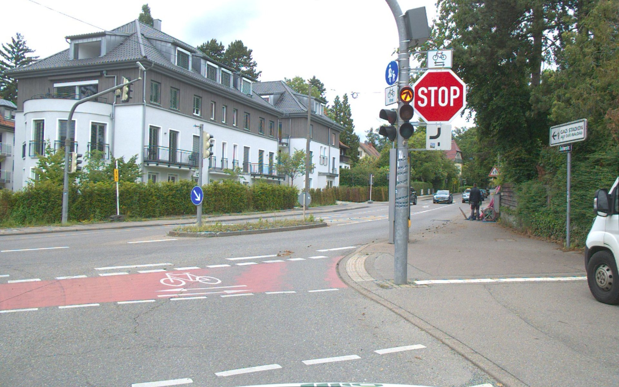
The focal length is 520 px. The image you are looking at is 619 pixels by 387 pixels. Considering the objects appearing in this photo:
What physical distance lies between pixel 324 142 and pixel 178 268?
55.5 m

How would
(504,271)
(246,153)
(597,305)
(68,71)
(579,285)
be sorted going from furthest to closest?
(246,153) → (68,71) → (504,271) → (579,285) → (597,305)

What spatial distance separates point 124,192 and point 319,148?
122 ft

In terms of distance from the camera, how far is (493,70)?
1923 centimetres

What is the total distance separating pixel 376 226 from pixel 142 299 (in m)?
16.4

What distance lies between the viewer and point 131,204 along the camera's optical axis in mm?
27952

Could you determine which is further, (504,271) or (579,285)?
(504,271)

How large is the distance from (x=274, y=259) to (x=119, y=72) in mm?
28932

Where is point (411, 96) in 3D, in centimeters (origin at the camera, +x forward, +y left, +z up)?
(867, -161, 149)

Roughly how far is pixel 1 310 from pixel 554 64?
53.5 feet

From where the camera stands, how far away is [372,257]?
12.3m

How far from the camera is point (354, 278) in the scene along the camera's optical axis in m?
9.58

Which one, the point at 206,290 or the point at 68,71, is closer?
the point at 206,290

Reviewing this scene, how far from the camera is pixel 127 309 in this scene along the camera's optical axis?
666 centimetres

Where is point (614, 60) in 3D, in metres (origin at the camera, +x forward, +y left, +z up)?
(12.77, -7.34, 3.04)

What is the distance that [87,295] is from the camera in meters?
7.51

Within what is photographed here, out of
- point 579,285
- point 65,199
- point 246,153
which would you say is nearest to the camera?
point 579,285

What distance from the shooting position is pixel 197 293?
7.82m

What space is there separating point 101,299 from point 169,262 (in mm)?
3783

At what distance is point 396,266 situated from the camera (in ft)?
35.6

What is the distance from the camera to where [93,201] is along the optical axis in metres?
26.4

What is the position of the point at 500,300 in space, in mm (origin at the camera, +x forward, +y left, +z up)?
(7584, -2715, -1521)

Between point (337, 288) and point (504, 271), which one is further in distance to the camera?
point (504, 271)
